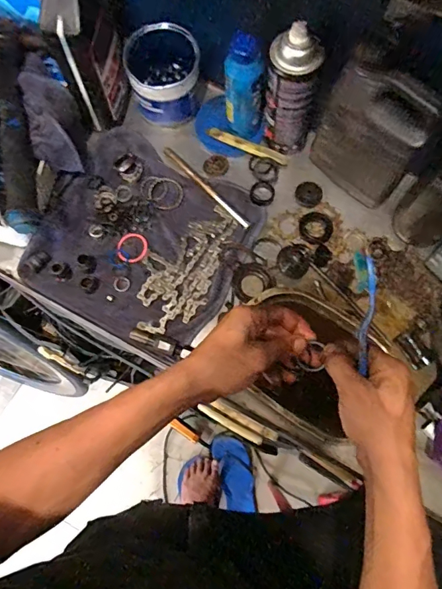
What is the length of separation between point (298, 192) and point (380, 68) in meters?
0.198

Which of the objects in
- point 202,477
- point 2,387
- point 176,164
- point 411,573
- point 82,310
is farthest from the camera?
point 2,387

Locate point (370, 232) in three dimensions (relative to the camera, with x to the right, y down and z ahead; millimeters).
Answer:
(214, -88, 644)

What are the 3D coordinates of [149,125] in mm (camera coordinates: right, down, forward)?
(-108, -253, 680)

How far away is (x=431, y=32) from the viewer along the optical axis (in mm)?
448

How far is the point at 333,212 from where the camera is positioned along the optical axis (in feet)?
2.093

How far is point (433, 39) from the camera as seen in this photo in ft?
1.481

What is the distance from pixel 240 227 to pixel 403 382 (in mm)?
325

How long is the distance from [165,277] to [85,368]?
31.9cm

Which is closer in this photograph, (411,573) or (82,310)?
(411,573)

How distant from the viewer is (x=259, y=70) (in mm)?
567

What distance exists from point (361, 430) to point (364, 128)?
0.357 meters

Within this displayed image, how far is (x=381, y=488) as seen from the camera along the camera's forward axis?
0.369m

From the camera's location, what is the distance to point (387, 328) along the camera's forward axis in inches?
23.71

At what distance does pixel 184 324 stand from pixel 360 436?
271 millimetres

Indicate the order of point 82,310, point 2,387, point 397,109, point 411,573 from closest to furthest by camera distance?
point 411,573 < point 397,109 < point 82,310 < point 2,387

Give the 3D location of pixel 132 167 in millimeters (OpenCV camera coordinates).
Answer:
(-129, -185, 657)

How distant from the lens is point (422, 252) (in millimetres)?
627

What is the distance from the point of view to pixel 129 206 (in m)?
0.639

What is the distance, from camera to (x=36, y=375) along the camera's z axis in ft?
4.300

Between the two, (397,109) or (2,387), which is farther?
(2,387)

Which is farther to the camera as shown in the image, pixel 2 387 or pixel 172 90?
pixel 2 387

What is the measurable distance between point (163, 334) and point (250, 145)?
310 mm
